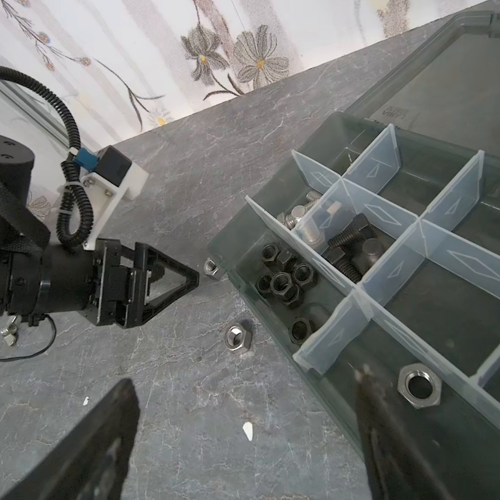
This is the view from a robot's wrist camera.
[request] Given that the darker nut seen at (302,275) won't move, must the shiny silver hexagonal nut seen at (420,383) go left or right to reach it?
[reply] Left.
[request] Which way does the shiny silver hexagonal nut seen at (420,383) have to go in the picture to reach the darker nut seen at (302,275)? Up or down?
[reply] Up.
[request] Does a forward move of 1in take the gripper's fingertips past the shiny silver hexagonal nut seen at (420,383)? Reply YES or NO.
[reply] NO.
